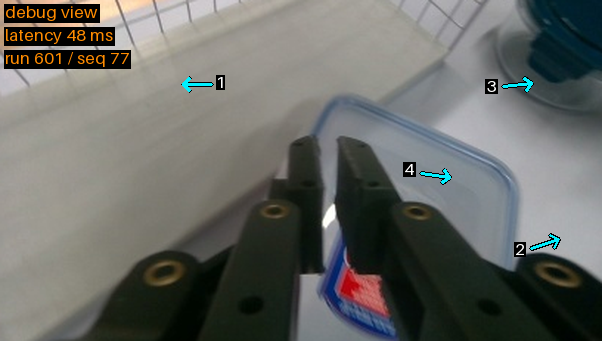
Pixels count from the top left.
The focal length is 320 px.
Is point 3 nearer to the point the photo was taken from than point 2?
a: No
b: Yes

a

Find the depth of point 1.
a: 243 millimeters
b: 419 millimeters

a

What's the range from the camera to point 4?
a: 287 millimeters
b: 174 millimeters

b

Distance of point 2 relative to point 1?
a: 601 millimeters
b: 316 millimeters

b

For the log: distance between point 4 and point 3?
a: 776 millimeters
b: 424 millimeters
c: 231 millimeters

c

